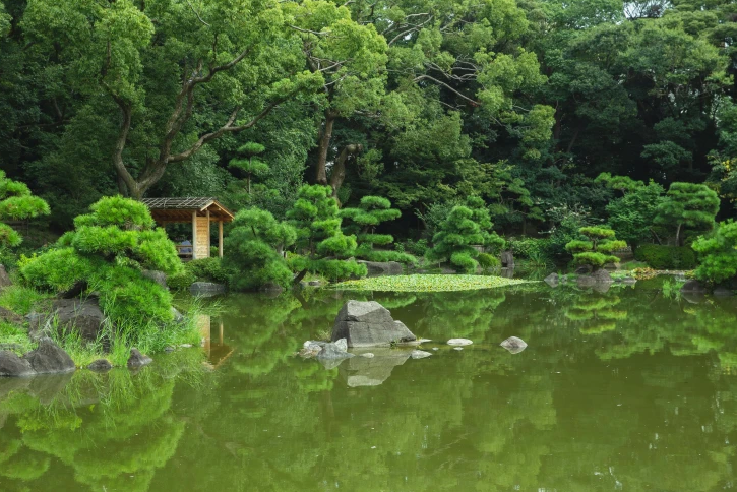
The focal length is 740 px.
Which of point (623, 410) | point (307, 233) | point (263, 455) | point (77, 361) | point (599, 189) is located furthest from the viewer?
point (599, 189)

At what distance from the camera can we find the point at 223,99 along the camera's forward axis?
57.9ft

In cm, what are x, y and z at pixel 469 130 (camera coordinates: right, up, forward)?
(385, 442, 2848)

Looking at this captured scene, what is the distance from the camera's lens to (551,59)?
90.5ft

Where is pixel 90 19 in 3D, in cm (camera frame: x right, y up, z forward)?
(-589, 480, 1586)

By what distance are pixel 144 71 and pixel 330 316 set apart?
30.1 ft

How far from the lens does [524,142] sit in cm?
2740

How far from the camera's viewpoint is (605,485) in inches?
172

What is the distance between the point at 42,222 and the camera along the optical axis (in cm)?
1835

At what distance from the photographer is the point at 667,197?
21.9 m

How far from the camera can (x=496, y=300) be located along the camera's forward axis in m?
14.3

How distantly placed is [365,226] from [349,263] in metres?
5.33

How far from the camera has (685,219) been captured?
69.4 ft

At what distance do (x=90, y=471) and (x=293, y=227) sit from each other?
11897 millimetres

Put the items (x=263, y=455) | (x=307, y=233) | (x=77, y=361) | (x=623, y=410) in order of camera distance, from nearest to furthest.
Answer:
(x=263, y=455), (x=623, y=410), (x=77, y=361), (x=307, y=233)

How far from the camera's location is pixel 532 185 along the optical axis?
2701cm

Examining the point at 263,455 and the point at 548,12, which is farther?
the point at 548,12

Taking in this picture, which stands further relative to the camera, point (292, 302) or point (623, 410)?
point (292, 302)

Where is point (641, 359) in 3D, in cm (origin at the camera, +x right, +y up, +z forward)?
(301, -125, 815)

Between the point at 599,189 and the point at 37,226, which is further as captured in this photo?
the point at 599,189

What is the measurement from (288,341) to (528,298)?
6.67 metres

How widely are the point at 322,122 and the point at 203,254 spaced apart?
827 centimetres

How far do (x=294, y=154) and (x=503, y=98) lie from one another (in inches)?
289
